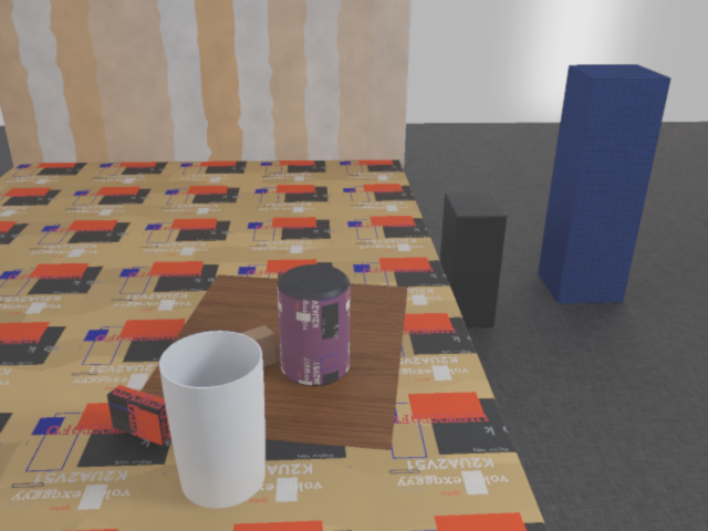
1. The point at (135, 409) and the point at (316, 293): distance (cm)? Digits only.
19.8
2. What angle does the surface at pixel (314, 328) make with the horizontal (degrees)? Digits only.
90
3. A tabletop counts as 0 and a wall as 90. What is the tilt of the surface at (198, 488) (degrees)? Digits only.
87
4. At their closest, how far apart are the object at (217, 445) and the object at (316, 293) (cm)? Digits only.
10.1
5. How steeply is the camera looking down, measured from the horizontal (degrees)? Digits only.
26
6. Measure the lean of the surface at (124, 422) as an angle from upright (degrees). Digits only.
0
